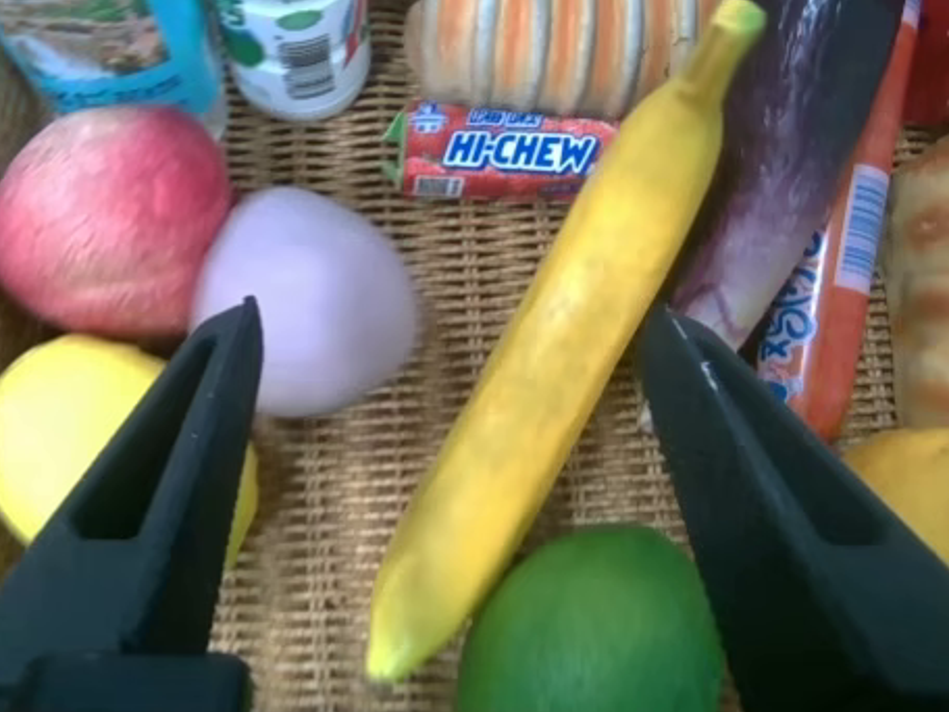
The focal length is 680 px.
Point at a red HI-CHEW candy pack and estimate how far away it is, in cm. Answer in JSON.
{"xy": [506, 150], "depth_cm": 22.8}
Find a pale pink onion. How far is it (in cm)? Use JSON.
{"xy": [311, 302], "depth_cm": 18.0}
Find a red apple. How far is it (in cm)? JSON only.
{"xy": [111, 217], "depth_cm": 17.0}
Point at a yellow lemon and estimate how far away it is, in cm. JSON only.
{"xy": [80, 429], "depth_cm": 16.5}
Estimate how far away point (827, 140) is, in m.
0.196
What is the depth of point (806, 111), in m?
0.194
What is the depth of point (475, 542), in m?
0.189
